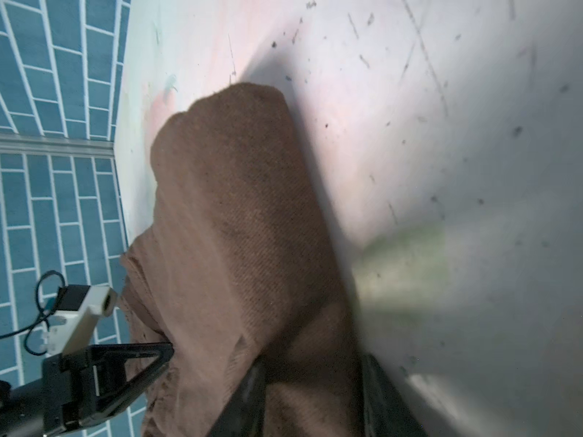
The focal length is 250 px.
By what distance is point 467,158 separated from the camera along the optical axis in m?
0.061

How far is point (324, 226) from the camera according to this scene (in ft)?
0.327

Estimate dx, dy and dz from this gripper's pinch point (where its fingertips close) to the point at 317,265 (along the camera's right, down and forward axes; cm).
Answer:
(0.5, -3.6, 0.1)

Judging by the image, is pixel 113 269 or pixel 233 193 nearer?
pixel 233 193

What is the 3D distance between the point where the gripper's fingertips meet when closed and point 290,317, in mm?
20

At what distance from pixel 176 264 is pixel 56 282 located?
2.064 ft

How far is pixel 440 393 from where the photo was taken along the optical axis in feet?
0.232

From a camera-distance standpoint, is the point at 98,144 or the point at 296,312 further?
the point at 98,144

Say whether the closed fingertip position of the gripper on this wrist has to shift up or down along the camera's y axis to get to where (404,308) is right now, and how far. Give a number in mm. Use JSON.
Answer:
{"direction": "up", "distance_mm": 25}

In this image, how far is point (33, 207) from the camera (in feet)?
2.010

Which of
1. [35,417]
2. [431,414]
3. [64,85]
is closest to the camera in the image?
[431,414]

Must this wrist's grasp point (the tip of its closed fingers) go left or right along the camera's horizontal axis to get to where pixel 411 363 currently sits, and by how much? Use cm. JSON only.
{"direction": "right", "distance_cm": 3.4}

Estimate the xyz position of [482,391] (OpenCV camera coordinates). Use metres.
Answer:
(0.052, 0.044, 0.062)

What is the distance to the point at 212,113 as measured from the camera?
0.319ft

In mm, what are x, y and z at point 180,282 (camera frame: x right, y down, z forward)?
(-82, 45, 188)

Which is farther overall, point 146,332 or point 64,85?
point 64,85

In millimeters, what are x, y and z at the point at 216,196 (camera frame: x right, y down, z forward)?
(-28, -8, 95)

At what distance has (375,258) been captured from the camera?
85 mm

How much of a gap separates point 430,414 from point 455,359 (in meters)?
0.022

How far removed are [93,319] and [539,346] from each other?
0.382 m

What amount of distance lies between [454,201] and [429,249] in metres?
0.015

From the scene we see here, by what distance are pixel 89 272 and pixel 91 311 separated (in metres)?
0.462

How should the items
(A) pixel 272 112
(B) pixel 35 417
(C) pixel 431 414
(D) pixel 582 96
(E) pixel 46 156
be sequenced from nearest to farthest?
(D) pixel 582 96 < (C) pixel 431 414 < (A) pixel 272 112 < (B) pixel 35 417 < (E) pixel 46 156

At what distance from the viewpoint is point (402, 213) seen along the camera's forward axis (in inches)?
2.97

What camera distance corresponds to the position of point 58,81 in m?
0.512

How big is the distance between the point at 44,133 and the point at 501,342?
2.919 feet

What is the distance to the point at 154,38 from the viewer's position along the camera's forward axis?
0.941ft
